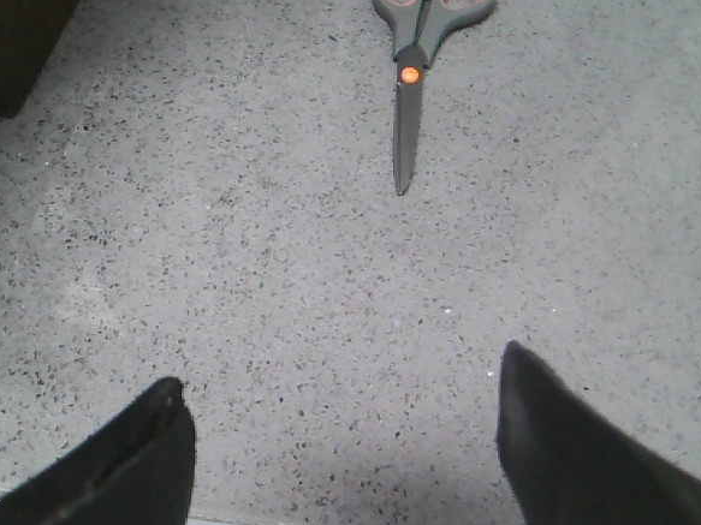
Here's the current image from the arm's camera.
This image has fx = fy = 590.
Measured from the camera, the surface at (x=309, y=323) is 27 cm away.
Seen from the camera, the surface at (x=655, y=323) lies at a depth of 30 cm.
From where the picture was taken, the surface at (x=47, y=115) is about 30 cm away.
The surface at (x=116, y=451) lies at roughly 9 cm from the camera.
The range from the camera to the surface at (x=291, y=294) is 27 cm.
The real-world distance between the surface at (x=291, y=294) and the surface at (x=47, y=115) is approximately 16 cm.
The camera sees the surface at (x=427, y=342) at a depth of 27 cm.
